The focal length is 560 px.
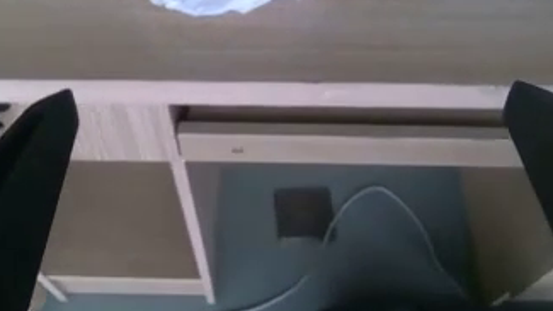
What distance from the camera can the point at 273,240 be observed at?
1088 millimetres

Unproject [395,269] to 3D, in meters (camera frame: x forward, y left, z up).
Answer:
(1.065, -0.219, -0.210)

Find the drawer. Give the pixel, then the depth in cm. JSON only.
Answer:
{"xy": [439, 140], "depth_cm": 51.5}

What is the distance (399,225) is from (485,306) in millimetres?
203

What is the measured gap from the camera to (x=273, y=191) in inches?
44.86

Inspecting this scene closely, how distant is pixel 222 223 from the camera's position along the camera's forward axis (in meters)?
1.101

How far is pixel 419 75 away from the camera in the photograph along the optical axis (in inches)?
16.44

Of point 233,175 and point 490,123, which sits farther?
point 233,175

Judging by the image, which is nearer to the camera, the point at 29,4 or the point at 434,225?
the point at 29,4

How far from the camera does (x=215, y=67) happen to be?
1.357 ft

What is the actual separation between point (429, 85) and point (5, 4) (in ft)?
1.109

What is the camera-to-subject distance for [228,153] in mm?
532

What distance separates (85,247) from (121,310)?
0.145 m

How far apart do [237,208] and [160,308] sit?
23.9 centimetres

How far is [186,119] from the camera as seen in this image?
1.659ft

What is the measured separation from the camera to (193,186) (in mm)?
635

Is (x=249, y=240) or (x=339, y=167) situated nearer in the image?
(x=249, y=240)

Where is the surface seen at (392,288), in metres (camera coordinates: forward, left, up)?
(1.048, -0.209, -0.240)
